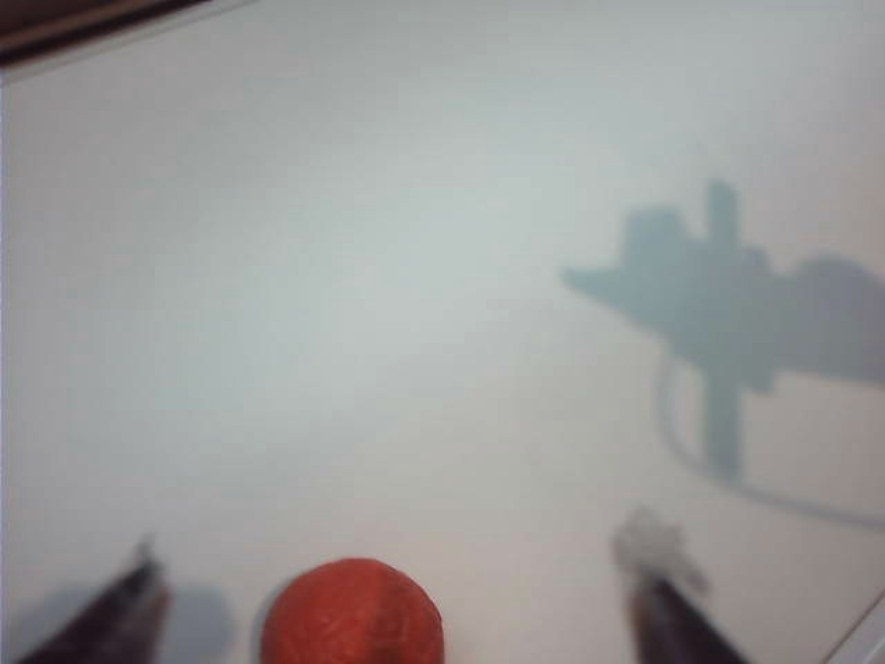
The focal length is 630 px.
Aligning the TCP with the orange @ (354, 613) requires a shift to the left.
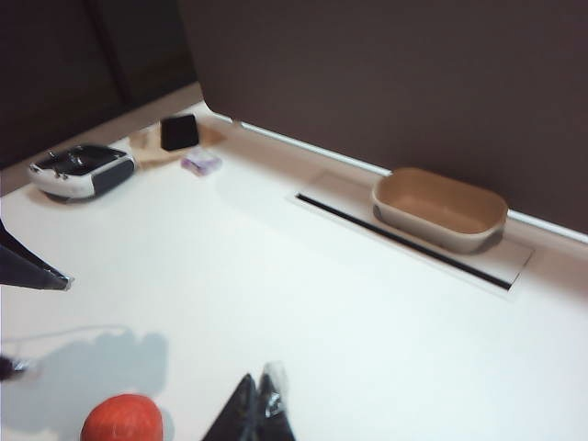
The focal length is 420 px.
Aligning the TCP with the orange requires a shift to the left.
